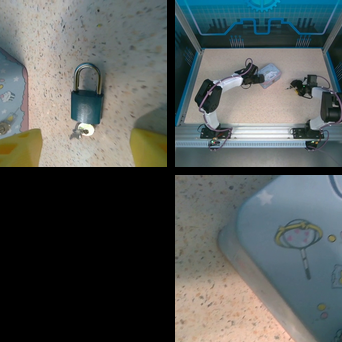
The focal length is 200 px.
Q: Q: Based on the wrist camera image, which vertical direction must the end effector shift to point directly at the tin at (311, 241)?
A: up
Q: Can you tell how far the tin at (311, 241) is from the camera, in centimetres?
A: 8.2
Q: do i go right to grab the tin at (311, 241)?
A: Yes.
